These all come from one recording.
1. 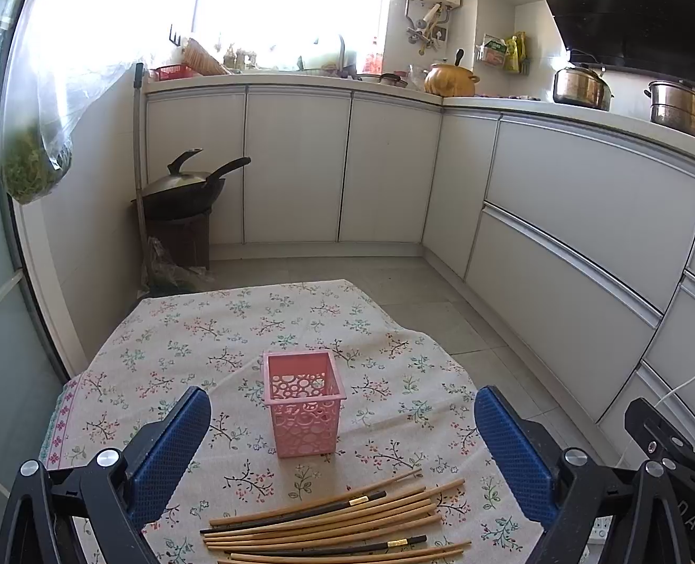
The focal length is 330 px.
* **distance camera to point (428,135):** 125.1 cm
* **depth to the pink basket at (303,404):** 28.6 cm
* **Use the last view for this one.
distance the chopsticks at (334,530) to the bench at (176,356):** 33.8 cm
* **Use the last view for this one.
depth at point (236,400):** 38.7 cm
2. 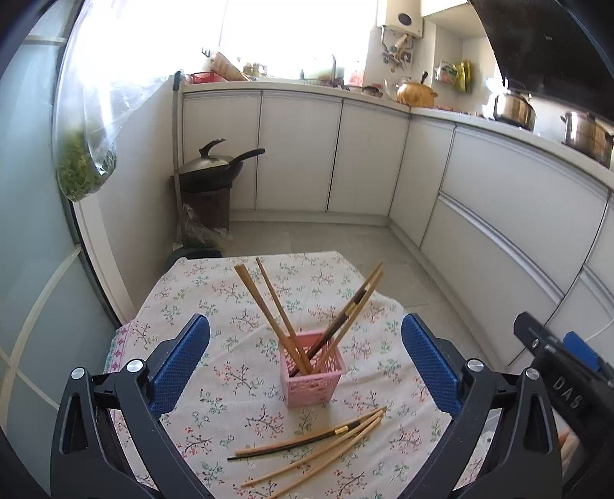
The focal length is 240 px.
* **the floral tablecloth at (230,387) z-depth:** 31.2 cm
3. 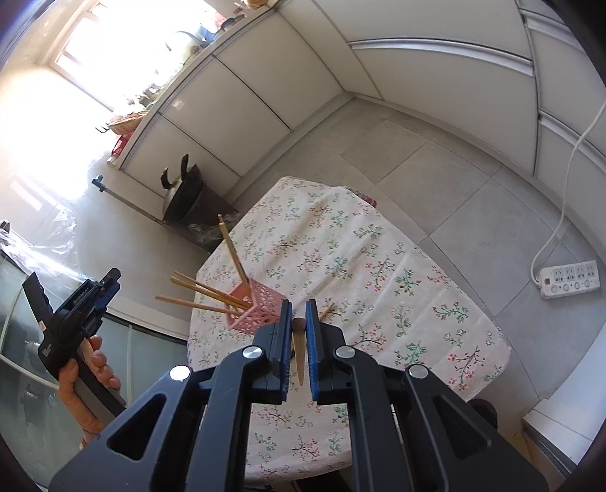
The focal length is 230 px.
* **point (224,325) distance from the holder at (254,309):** 23.6 cm
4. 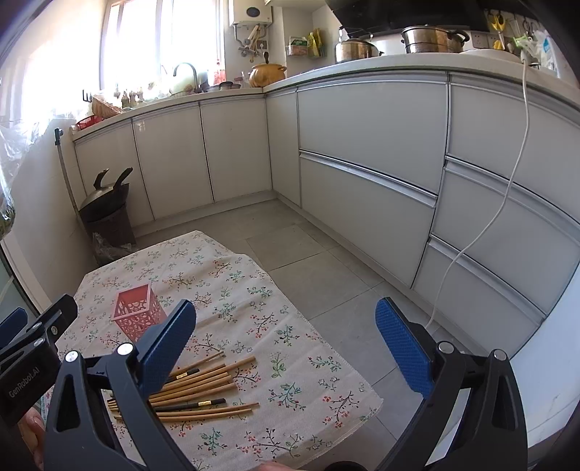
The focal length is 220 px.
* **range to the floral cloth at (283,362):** 30.8 cm
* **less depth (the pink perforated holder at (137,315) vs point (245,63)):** the pink perforated holder at (137,315)
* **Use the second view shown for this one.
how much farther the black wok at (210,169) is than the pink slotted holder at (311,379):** 55.9 cm
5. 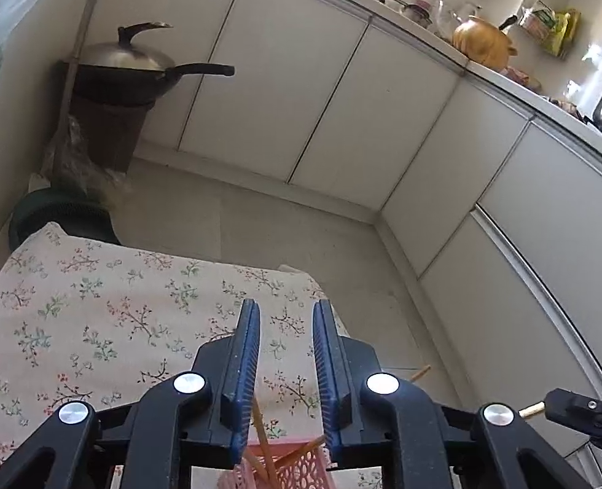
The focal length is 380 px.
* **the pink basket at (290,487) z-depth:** 31.6 cm
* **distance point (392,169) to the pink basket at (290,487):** 121.6 cm
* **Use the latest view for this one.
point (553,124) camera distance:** 79.2 cm
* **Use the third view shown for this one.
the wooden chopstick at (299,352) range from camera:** 12.4 cm
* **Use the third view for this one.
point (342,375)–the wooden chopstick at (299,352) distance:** 6.0 cm
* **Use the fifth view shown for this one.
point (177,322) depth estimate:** 45.9 cm
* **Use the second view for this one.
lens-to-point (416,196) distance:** 110.7 cm
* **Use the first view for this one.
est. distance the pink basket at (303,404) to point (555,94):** 122.2 cm
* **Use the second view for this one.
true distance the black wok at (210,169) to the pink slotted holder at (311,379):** 81.3 cm
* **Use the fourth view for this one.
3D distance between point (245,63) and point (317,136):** 123.5 cm
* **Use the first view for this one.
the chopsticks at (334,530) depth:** 24.6 cm
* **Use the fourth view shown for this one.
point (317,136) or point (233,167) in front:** point (317,136)
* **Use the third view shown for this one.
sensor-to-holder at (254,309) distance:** 34.9 cm
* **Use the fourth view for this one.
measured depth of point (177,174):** 115.2 cm
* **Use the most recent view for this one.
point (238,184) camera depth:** 130.0 cm
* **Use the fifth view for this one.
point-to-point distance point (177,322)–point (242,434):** 41.7 cm
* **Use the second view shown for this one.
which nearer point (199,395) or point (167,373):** point (167,373)
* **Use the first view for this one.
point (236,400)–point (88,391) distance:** 23.4 cm
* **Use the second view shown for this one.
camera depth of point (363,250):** 120.8 cm
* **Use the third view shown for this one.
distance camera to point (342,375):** 6.9 cm
